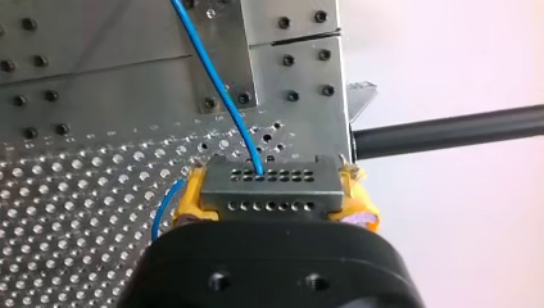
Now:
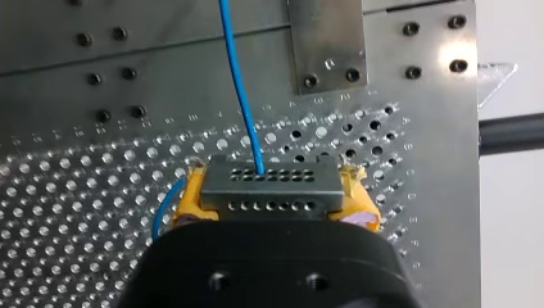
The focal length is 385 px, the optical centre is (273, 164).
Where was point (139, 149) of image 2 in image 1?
[65, 161]
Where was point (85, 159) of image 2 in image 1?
[17, 171]
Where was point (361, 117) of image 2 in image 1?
[255, 131]
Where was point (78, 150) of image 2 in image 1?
[10, 163]
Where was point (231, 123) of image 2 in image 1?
[146, 138]
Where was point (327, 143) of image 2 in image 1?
[230, 153]
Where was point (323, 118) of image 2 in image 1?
[225, 133]
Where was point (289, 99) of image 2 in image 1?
[194, 117]
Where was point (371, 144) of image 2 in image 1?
[265, 153]
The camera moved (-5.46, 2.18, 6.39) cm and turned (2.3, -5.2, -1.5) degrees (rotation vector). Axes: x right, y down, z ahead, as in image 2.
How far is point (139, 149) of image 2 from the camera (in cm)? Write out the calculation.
Same point in image 1: (65, 161)
Lens distortion: small
Corrected for the turn = (65, 161) rotated by (-2.3, 5.2, 1.5) degrees = (108, 171)
Disparity in x = 108 - 139 = -31 px
Pixels from centre = 108 - 273 = -165 px
Depth = (focal length * move right - pixels from centre * move ahead) / disparity = (385 * (-5.46) - (-165) * 6.39) / (-31) = (-2102.1 - (-1054.35)) / (-31) = -1047.75 / (-31) = 33.8 cm
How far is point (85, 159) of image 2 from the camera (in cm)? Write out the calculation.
Same point in image 1: (17, 171)
Lens distortion: small
Corrected for the turn = (17, 171) rotated by (-2.3, 5.2, 1.5) degrees = (64, 180)
Disparity in x = 64 - 85 = -21 px
Pixels from centre = 64 - 273 = -209 px
Depth = (focal length * move right - pixels from centre * move ahead) / disparity = (385 * (-5.46) - (-209) * 6.39) / (-21) = (-2102.1 - (-1335.51)) / (-21) = -766.59 / (-21) = 36.5 cm
